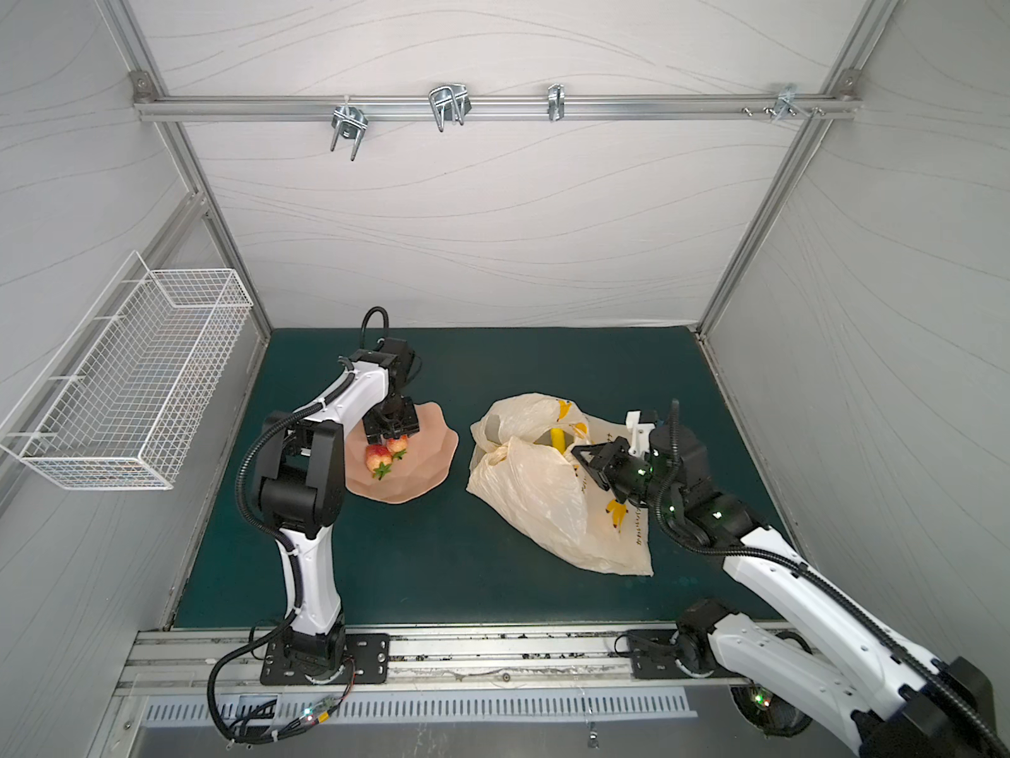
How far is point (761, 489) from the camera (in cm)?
95.8
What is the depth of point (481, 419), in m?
0.997
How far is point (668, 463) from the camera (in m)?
0.579
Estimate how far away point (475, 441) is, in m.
1.002
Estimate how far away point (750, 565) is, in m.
0.523
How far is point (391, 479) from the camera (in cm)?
95.7
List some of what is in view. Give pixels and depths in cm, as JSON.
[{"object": "banana print plastic bag", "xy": [524, 463], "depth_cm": 76.4}, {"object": "aluminium base rail", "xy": [578, 659], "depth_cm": 76.4}]
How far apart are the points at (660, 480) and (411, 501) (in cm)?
45.3
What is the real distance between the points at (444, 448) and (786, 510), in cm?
73.4
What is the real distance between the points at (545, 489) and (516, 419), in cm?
19.0
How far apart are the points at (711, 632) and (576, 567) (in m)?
0.237
